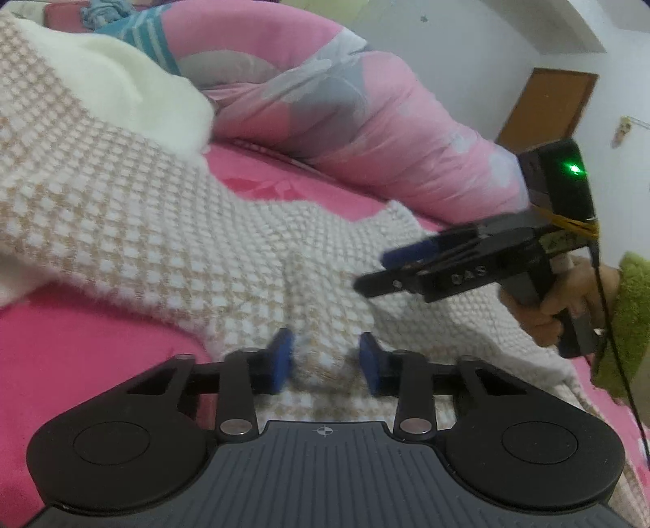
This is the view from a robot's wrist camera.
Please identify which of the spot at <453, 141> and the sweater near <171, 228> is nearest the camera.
sweater near <171, 228>
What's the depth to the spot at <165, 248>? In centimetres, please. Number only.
14.5
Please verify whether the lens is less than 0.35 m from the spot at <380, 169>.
no
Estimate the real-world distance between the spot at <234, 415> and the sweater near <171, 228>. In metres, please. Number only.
0.136
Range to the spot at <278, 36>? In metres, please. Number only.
0.365
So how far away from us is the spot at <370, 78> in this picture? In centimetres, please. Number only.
42.4
